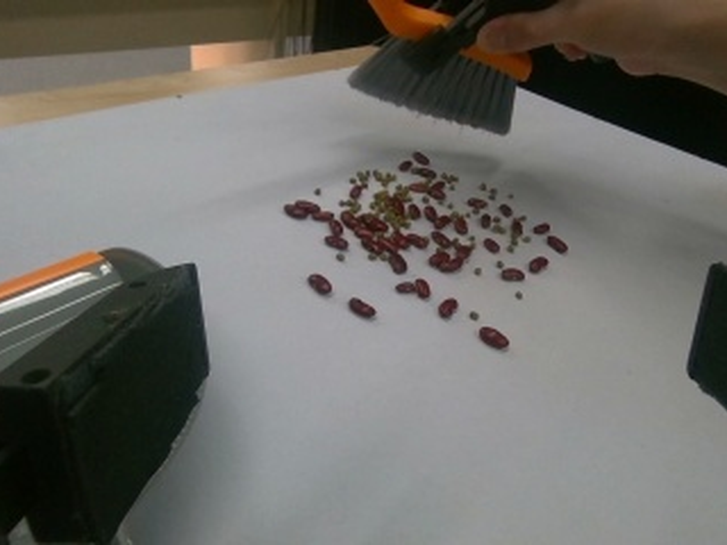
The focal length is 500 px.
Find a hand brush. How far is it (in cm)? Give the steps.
Pixel: (430, 73)
Opposite edges: (387, 28), (531, 69)
Size in the image = √((531 - 387)² + (69 - 28)²) = 150 px
Real size ≈ 11.4 cm
Depth = focal length · real size / size in the image = 500 · 11.4 / 150 = 38.0 cm
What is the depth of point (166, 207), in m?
0.299
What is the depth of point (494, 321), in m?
0.271
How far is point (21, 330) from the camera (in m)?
0.203
